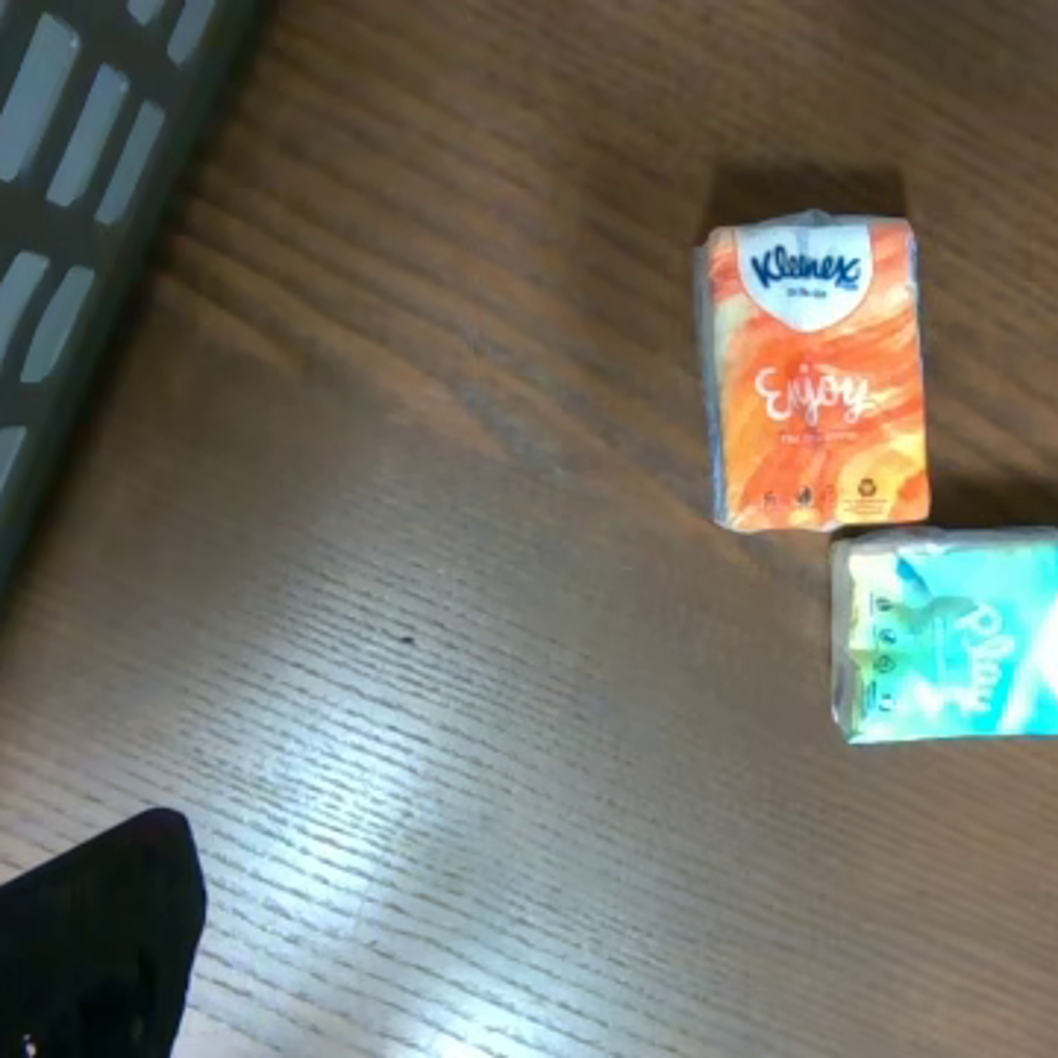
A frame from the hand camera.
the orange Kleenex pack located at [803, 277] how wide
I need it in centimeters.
5.3 centimeters
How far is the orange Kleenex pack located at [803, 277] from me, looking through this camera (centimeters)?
22.9 centimeters
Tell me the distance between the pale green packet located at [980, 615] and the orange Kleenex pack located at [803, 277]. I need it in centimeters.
9.4 centimeters
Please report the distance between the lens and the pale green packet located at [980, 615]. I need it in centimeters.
23.7 centimeters
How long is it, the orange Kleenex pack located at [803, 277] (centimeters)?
7.6 centimeters
